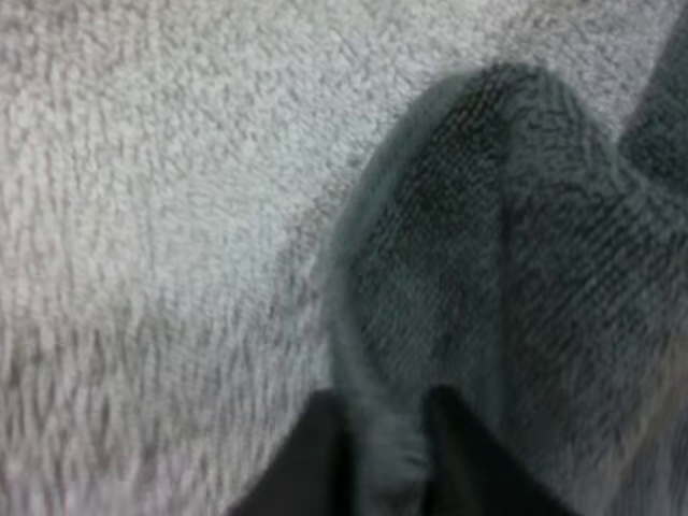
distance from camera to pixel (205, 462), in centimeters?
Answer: 11.4 centimeters.
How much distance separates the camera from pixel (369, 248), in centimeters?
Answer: 11.2 centimeters.
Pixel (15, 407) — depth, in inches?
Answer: 3.9 inches.
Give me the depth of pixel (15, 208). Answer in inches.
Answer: 3.9 inches.
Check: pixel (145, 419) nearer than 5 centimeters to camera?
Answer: No.
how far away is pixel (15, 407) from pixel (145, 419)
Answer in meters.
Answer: 0.019 meters.
